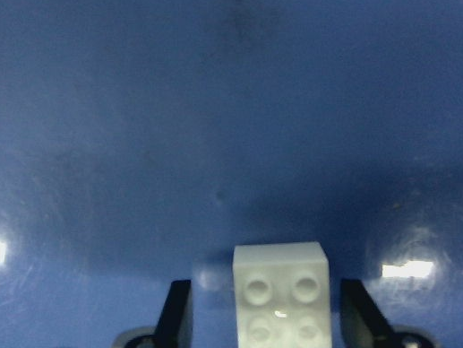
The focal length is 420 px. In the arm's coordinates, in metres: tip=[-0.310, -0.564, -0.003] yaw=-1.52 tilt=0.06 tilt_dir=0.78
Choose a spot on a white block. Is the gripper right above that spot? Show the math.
White block: at (280, 308)
Going straight down, the gripper lands at: (270, 297)
Offset right in the image ≈ 0.003 m
Offset up in the image ≈ 0.004 m
Image right, in the arm's axes = (cos(yaw), sin(yaw)) = (cos(-1.52), sin(-1.52)) = (0.051, -0.999)
Image up, in the arm's axes = (-sin(yaw), cos(yaw)) = (0.999, 0.051)
Move = offset right × image right + offset up × image up = 0.003 × (0.051, -0.999) + 0.004 × (0.999, 0.051) = (0.004, -0.003) m
Target = tip + move = (-0.310, -0.564) + (0.004, -0.003) = (-0.306, -0.567) m
Length of the move = √(0.004² + (-0.003)²) = 0.005 m
Lined up (within 0.02 m)? 0.005 < 0.02, so yes
